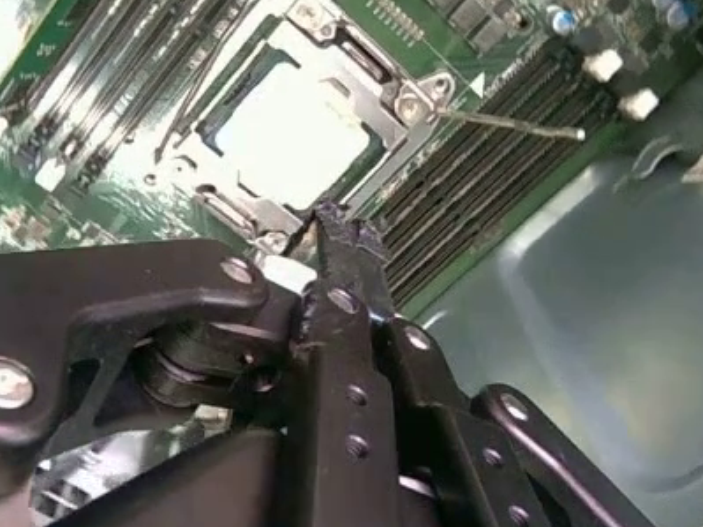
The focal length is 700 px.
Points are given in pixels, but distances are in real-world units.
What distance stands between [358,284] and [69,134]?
5.83 inches

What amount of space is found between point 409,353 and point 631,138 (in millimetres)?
176

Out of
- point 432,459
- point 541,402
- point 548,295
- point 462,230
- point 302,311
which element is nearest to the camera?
point 432,459

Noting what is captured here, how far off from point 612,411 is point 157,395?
13.8cm

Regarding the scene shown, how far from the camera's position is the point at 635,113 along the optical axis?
0.795 feet

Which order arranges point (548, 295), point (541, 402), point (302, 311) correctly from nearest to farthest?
point (302, 311)
point (541, 402)
point (548, 295)

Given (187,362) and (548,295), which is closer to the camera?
(187,362)

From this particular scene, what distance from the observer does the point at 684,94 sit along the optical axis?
0.25 metres

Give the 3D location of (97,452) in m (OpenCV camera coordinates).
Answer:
(-0.125, 0.093, 0.332)

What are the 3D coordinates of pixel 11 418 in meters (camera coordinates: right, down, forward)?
(-0.032, 0.015, 0.063)

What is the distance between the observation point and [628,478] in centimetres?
17.9

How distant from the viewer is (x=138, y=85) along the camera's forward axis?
23.5 centimetres

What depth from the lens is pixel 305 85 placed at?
0.774ft

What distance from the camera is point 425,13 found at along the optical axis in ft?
0.77

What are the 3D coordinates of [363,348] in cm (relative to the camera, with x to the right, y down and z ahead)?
(0.2, 1.4, 11.3)

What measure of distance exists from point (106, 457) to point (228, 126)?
0.626ft

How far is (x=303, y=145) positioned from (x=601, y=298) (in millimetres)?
110

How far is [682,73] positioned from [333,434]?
22.6cm

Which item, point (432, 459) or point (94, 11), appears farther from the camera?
point (94, 11)

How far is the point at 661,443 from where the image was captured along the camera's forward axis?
180 mm

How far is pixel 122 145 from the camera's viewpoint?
245 millimetres

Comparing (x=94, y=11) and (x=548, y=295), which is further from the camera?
(x=548, y=295)

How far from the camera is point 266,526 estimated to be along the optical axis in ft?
0.23
